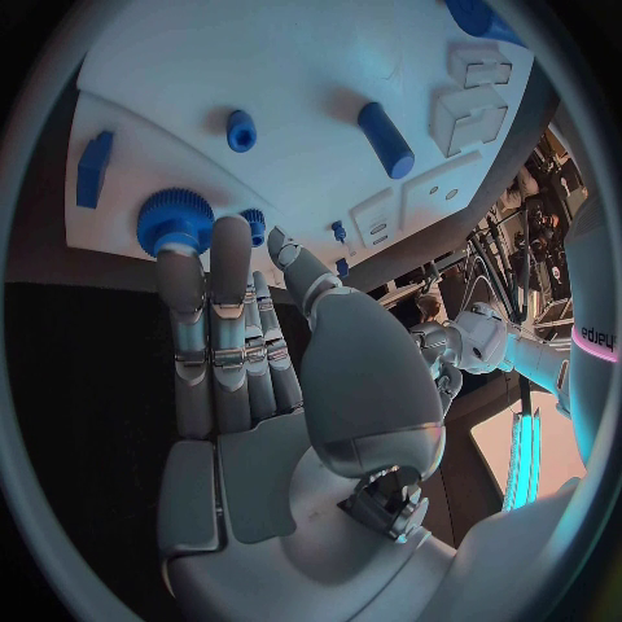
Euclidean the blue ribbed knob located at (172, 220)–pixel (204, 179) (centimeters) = 3.2
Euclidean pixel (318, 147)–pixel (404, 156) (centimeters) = 5.6
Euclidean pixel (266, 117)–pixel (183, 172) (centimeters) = 5.7
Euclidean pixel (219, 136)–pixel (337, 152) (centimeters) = 7.7
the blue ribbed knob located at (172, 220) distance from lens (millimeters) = 93
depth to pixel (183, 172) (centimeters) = 7.9
